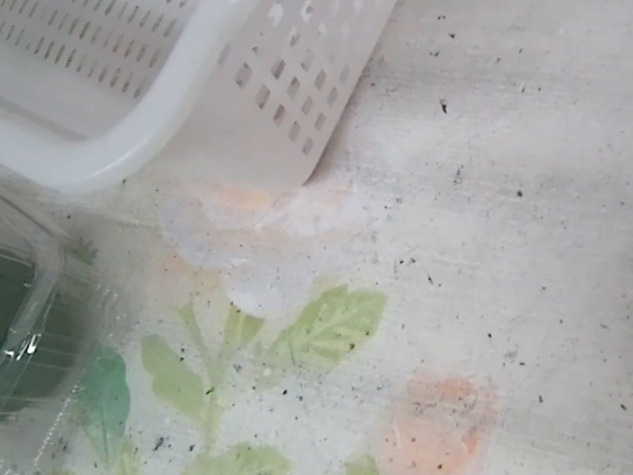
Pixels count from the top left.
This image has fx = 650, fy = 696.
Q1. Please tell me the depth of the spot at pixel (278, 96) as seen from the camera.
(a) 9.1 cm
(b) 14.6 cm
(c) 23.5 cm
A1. (c)

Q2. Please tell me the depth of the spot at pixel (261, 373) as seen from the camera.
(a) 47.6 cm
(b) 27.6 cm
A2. (b)

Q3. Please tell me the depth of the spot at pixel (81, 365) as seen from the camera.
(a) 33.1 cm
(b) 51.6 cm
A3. (a)

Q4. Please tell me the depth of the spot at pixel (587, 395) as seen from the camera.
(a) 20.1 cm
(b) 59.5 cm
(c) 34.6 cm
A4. (a)

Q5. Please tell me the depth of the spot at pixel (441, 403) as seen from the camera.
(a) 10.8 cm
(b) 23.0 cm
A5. (b)

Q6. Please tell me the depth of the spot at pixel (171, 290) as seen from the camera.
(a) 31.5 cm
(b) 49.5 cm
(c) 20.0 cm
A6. (a)

